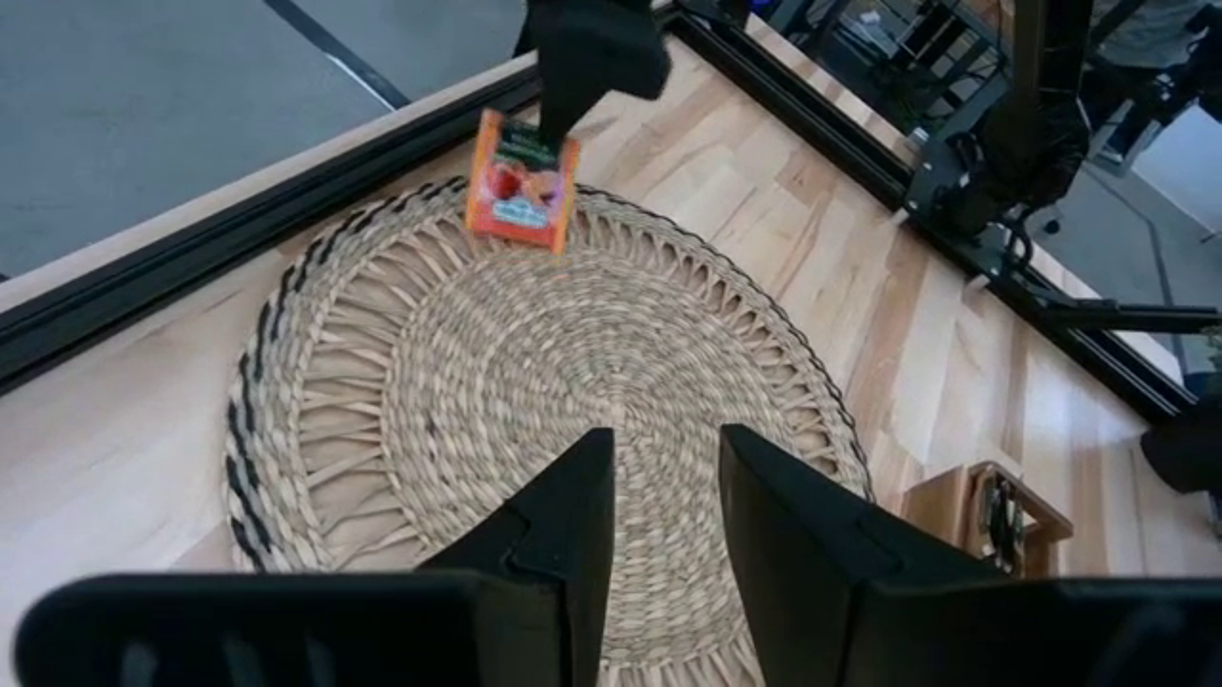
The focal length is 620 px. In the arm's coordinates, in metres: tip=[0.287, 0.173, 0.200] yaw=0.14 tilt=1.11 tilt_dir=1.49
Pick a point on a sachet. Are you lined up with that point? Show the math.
Sachet: pixel (518, 184)
Spot straight below the gripper: below the image
Error right in the image ~ -0.012 m
Error up in the image ~ 0.275 m
Image right, in the arm's axes = (cos(yaw), sin(yaw)) = (cos(0.14), sin(0.14)) = (0.990, 0.140)
Image up, in the arm's axes = (-sin(yaw), cos(yaw)) = (-0.140, 0.990)
Move = error right * image right + error up * image up = -0.012 * (0.990, 0.140) + 0.275 * (-0.140, 0.990) = (-0.050, 0.271) m
Goal = tip + move = (0.287, 0.173) + (-0.050, 0.271) = (0.237, 0.444) m
Distance to move = sqrt((-0.050)**2 + 0.271**2) = 0.276 m
Lined up (within 0.02 m)? 0.276 >= 0.02, so no
